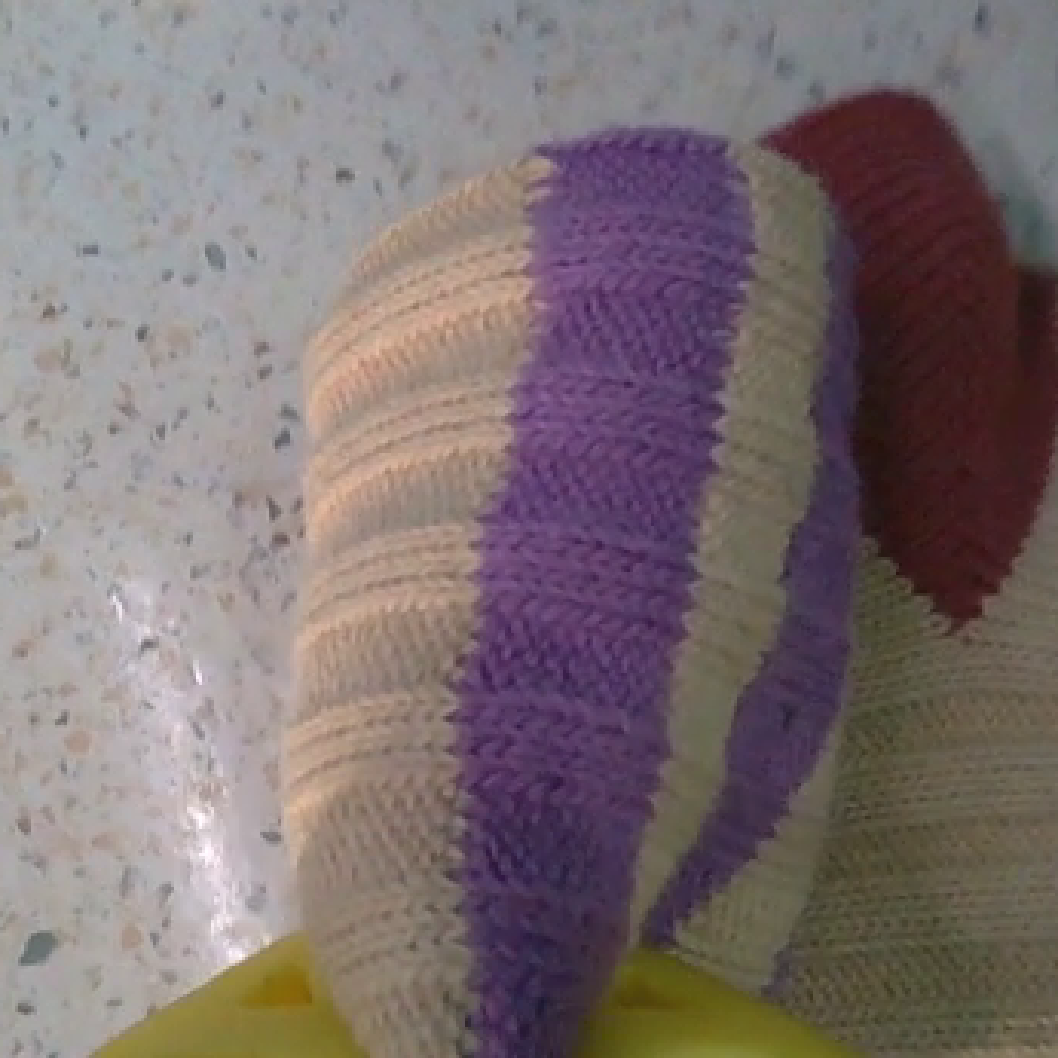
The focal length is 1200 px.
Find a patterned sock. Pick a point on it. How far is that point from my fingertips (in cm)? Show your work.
Where the fingertips would meet: at (478, 1007), depth ~ 9.3 cm
Patterned sock: at (573, 643), depth ~ 7.8 cm
Forward = object depth - fingertip depth = 7.8 - 9.3 = -1.5 cm
Right of the fingertips ~ 0.6 cm
Down from the fingertips ~ -2.9 cm
Distance = sqrt(forward**2 + right**2 + down**2) = sqrt((-1.5)**2 + 0.6**2 + (-2.9)**2) = 3.3 cm
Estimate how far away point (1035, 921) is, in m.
0.109
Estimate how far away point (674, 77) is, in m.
0.147
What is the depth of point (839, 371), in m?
0.093
